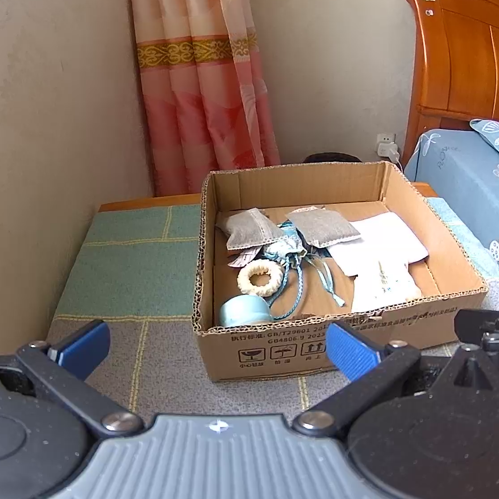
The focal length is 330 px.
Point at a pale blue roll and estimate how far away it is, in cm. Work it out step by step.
Pixel: (243, 310)
Endpoints: (219, 312), (269, 307)
Size in the image = √((269 − 219)² + (312 − 307)²) = 50 px
True size ≈ 4.0 cm
Distance from the camera = focal length × true size / size in the image = 330 × 4.0 / 50 = 26.4 cm
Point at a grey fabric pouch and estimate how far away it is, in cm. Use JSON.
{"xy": [322, 227], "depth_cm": 36.5}
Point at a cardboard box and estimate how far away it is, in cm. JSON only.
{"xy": [362, 190], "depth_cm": 43.1}
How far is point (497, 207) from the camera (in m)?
0.625
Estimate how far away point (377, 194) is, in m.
0.434
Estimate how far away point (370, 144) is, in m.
1.239
